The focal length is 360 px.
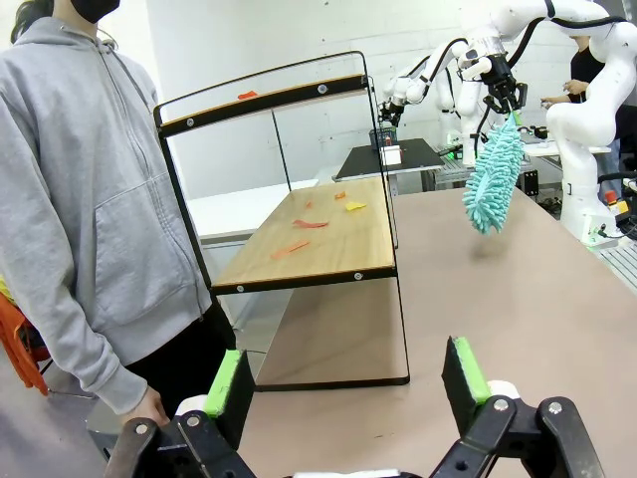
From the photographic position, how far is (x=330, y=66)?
0.287 metres

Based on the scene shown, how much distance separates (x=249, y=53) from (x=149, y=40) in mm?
1701

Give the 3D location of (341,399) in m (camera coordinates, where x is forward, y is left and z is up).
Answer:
(0.401, -0.027, -0.184)

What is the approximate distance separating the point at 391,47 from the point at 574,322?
11.029ft

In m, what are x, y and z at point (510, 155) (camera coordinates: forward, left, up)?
(0.660, -0.394, 0.183)

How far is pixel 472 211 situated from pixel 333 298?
0.301 metres

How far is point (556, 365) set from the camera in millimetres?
358

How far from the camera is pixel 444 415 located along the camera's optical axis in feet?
1.131

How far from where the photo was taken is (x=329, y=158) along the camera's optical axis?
11.640ft

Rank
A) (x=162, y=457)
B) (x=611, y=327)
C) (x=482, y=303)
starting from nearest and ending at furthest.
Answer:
(x=162, y=457), (x=611, y=327), (x=482, y=303)

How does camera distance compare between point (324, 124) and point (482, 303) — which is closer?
point (482, 303)

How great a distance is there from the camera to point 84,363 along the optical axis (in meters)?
0.394

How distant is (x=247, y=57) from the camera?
3.033 m

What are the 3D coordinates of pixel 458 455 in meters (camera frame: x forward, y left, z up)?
(0.074, -0.034, -0.052)

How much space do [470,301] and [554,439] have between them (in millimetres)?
489

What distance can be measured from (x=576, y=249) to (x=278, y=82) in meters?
0.637

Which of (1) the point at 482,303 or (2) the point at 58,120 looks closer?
(2) the point at 58,120

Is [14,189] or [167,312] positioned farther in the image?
[167,312]

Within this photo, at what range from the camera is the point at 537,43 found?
2.789 metres

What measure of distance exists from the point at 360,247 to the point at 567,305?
0.348 m

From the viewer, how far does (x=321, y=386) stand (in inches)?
16.72

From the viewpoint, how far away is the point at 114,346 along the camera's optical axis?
1.640ft

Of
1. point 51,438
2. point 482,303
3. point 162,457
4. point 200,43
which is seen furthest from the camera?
point 200,43
